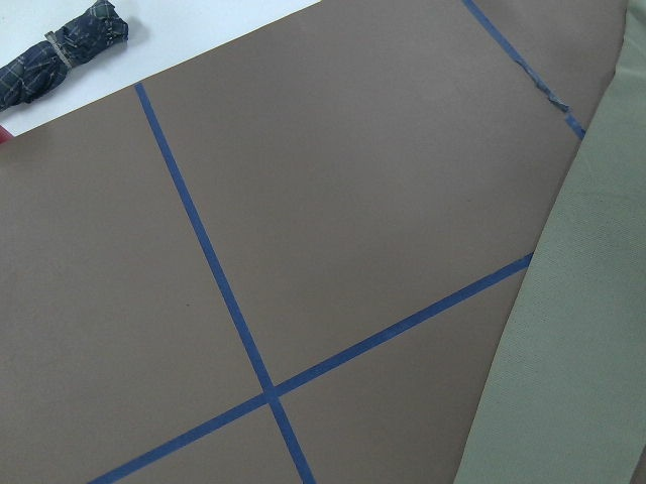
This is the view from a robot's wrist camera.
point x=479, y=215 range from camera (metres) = 0.47
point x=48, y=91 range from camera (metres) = 0.70
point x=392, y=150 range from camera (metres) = 0.50
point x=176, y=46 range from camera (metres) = 0.71
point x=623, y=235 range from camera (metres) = 0.45
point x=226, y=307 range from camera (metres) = 0.45
